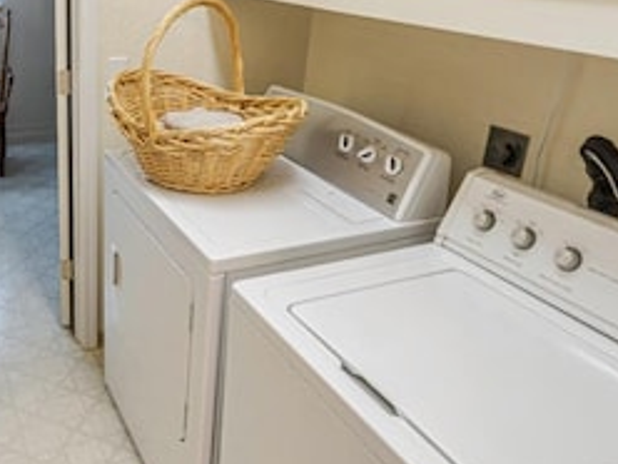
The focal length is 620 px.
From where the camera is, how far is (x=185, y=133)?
1514mm

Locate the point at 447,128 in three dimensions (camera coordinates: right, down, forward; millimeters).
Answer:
(344, -288, 1820)

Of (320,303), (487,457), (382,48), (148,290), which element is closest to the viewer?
(487,457)

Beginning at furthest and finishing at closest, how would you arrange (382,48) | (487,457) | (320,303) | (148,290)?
(382,48)
(148,290)
(320,303)
(487,457)

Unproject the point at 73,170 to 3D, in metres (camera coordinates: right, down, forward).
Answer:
(-0.83, -0.21, 2.05)

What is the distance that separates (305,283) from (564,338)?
0.43 m

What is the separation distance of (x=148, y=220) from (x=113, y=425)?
835mm

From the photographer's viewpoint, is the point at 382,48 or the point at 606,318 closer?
the point at 606,318

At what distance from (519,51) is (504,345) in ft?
2.45

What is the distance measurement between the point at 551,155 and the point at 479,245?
0.31 metres

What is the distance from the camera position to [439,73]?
1.80 metres

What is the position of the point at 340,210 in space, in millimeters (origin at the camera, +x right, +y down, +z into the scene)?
(58, -58, 1608)

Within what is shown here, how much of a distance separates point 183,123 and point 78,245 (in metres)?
0.82

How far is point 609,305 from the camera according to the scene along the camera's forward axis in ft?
4.17

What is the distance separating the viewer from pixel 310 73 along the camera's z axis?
225 centimetres

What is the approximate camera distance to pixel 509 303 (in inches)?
52.6

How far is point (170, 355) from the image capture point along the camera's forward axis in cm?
152

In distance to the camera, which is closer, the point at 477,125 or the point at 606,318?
the point at 606,318

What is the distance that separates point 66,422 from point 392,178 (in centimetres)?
128

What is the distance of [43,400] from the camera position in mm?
2020

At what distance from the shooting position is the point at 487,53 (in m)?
1.67

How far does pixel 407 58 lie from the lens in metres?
1.88

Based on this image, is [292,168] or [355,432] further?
[292,168]
